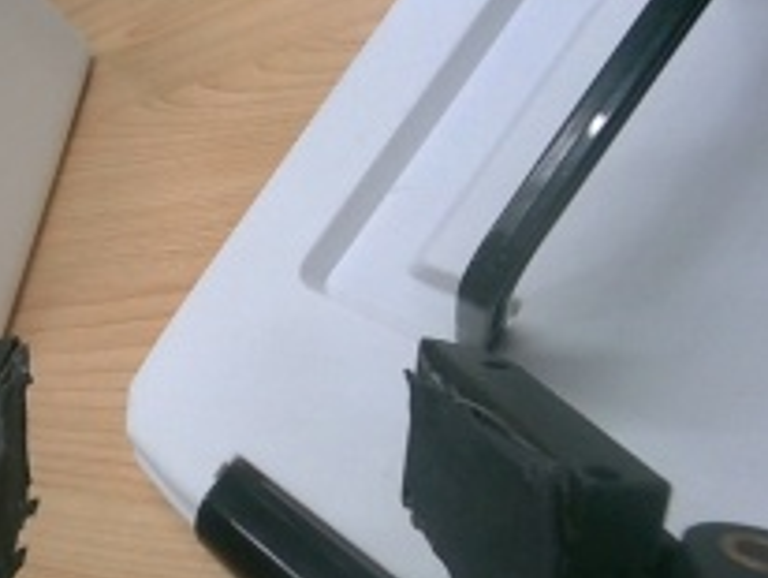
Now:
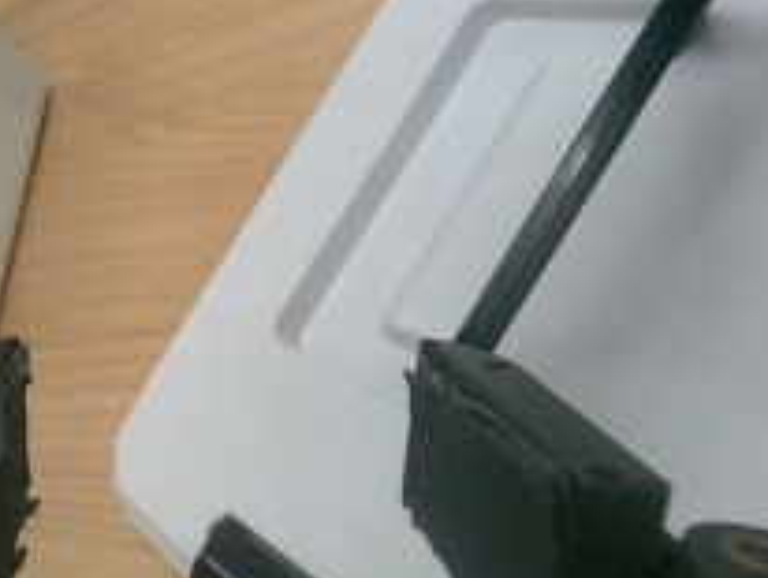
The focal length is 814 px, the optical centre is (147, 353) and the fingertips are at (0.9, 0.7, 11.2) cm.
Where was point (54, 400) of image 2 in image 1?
[76, 356]
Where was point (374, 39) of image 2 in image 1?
out of view
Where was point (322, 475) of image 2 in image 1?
[339, 418]
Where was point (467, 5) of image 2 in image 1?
out of view
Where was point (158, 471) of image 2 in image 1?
[170, 424]
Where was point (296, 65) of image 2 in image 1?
[340, 23]
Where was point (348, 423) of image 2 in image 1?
[370, 364]
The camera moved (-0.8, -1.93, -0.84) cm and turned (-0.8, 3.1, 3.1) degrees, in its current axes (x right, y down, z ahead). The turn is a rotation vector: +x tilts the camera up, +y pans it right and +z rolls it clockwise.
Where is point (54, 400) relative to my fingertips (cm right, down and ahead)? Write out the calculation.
Same point in image 1: (76, 356)
Lens distortion: small
Corrected for the turn = (76, 356) rotated by (0.8, -3.1, -3.1) degrees = (31, 350)
Disparity in y = 350 - 400 = -50 px
Pixels from centre = 350 - 353 = -3 px
Depth = (focal length × move down - pixels from centre × move ahead) / disparity = (814 × (-1.93) - (-3) × (-0.84)) / (-50) = (-1571.02 - 2.52) / (-50) = -1573.54 / (-50) = 31.5 cm
Right of the camera = (x - centre x) × depth / focal length = (54 - 147) × 31.5 / 814 = -3.6 cm
Down from the camera = (y - centre y) × depth / focal length = (400 - 353) × 31.5 / 814 = 1.8 cm
Offset = (right, down, depth) - fingertips = (-3.6, 1.8, 31.5) - (0.9, 0.7, 11.2) = (-4.5, 1.1, 20.3) cm
Between the fingers? no
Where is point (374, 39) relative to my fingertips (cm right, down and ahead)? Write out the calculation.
Same point in image 1: out of view, so can't triangulate
Depth by eye ≈ 24.0 cm
Right of the camera = (x - centre x) × depth / focal length = (374 - 147) × 24.0 / 814 = 6.7 cm
Down from the camera = (y - centre y) × depth / focal length = (39 - 353) × 24.0 / 814 = -9.3 cm
Offset = (right, down, depth) - fingertips = (6.7, -9.3, 24.0) - (0.9, 0.7, 11.2) = (5.8, -10.0, 12.8) cm
Between the fingers? no
